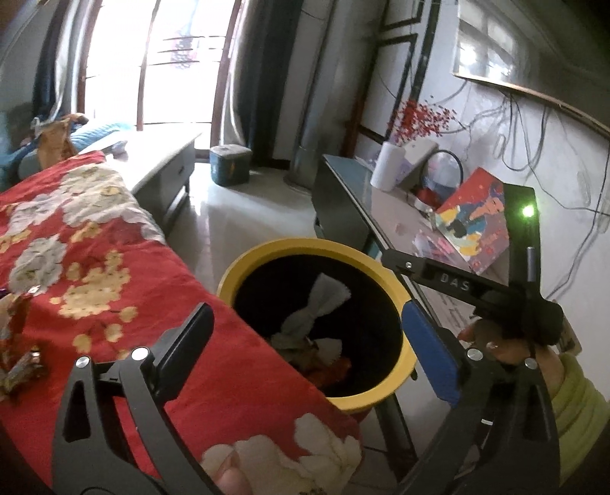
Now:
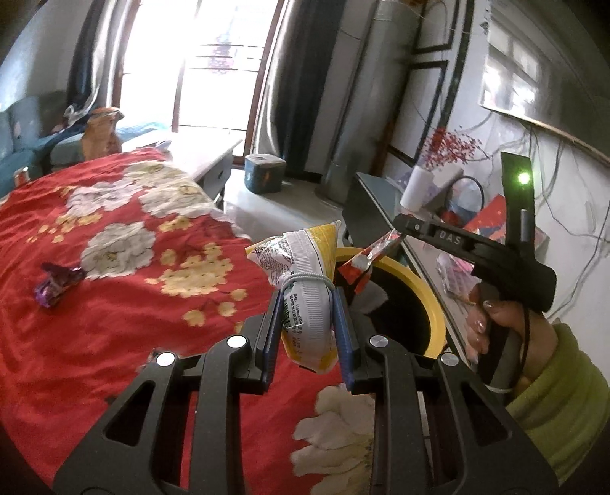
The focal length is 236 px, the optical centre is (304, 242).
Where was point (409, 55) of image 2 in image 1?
[376, 32]
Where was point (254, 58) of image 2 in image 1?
[216, 48]
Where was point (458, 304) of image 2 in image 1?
[441, 293]
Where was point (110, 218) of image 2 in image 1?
[35, 233]
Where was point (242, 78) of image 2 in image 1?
[205, 70]
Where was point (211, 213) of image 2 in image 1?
[123, 214]
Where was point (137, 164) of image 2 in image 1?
[75, 170]
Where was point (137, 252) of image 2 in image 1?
[50, 268]
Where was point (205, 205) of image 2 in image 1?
[120, 206]
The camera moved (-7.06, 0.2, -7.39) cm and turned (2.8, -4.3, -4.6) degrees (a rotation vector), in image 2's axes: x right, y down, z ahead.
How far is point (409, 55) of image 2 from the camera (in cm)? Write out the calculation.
Same point in image 1: (376, 32)
Lens distortion: too large to triangulate
Depth: about 126.8 cm
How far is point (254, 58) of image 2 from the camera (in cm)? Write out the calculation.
Same point in image 1: (216, 48)
Lens distortion: too large to triangulate
Depth: about 164.1 cm
